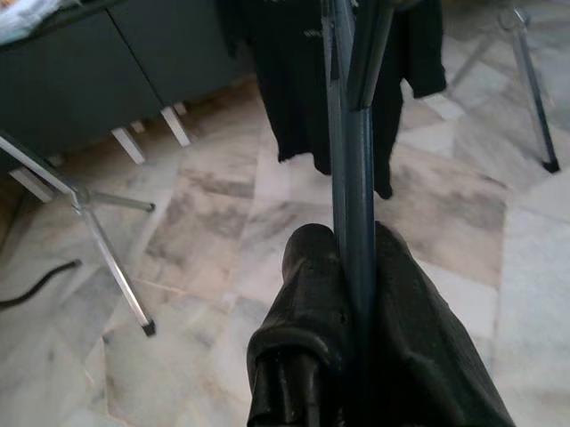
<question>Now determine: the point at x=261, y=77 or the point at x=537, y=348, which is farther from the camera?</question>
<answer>Of the two, the point at x=261, y=77 and the point at x=537, y=348, the farther is the point at x=261, y=77.</answer>
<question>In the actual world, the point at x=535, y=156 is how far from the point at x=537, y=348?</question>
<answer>From the point at x=535, y=156 to the point at x=537, y=348 it is 517 millimeters.</answer>
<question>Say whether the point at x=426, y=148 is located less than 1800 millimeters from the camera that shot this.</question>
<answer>Yes.</answer>
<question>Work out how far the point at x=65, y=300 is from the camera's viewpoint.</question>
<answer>The camera's distance to the point at x=65, y=300 comes out to 1054 millimeters.</answer>
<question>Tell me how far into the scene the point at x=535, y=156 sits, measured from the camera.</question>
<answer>Looking through the camera, the point at x=535, y=156 is about 928 millimeters away.</answer>
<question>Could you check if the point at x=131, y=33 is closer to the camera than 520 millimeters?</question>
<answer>No.</answer>
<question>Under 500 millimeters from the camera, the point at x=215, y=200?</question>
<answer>No.</answer>
